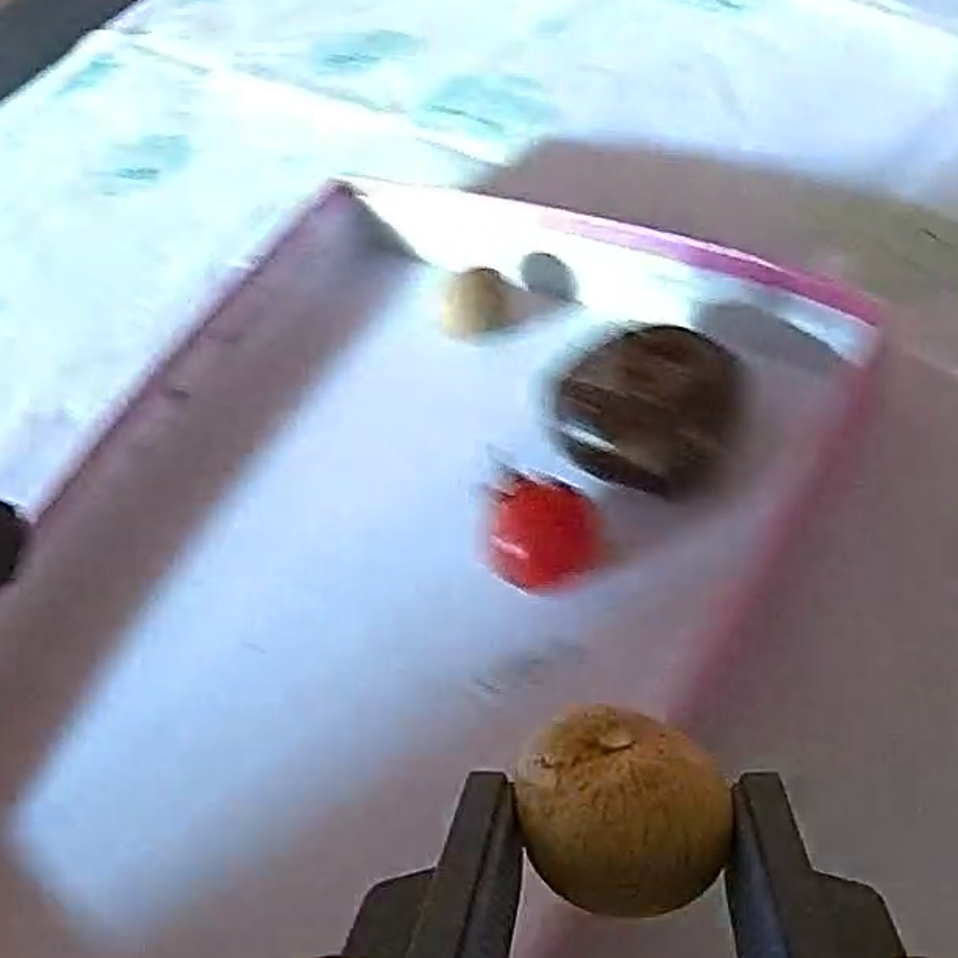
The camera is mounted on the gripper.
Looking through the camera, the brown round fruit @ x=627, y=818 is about 11 cm away.
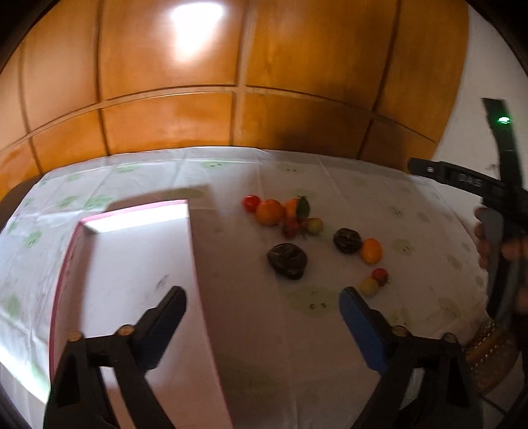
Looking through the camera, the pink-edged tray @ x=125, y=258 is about 21 cm away.
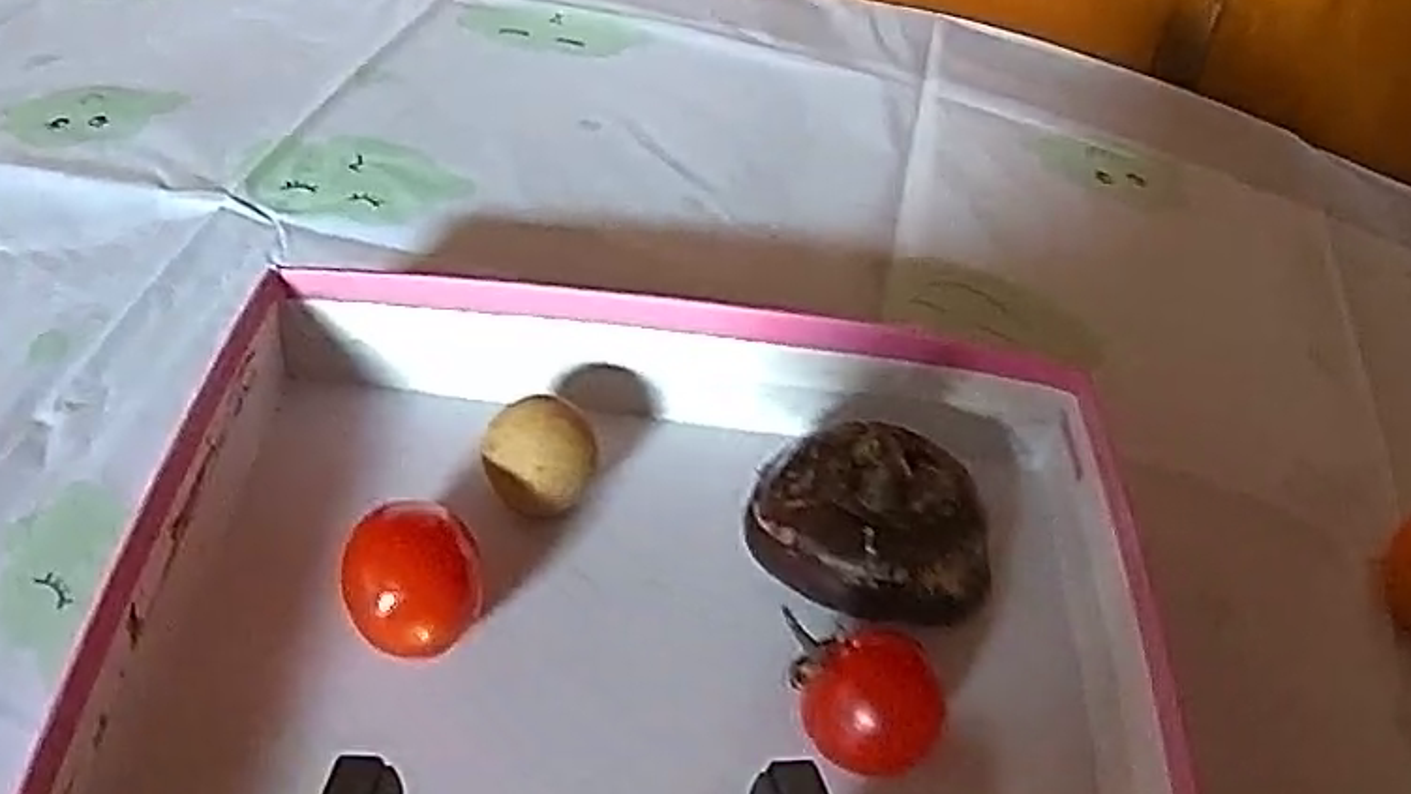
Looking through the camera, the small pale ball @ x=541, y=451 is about 23 cm away.
